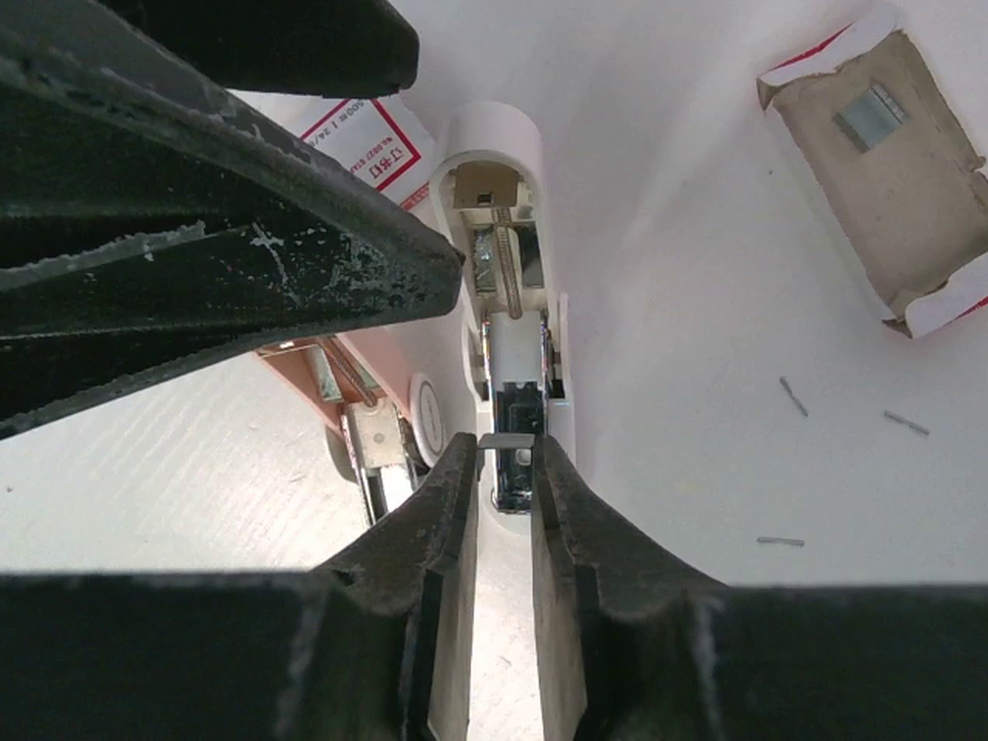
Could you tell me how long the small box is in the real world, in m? 0.079
